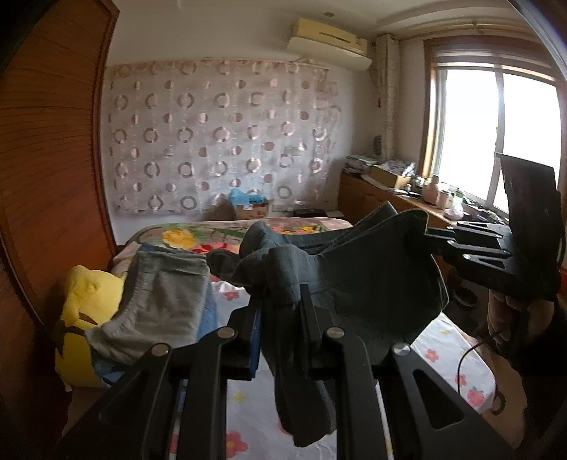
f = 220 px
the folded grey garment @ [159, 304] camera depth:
0.269m.
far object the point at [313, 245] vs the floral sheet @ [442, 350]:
The floral sheet @ [442, 350].
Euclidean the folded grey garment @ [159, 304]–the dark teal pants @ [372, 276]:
0.281m.
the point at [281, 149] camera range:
1.944m.
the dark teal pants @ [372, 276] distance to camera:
0.172m.
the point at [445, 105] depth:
1.303m.
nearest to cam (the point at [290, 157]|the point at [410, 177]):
The point at [410, 177].
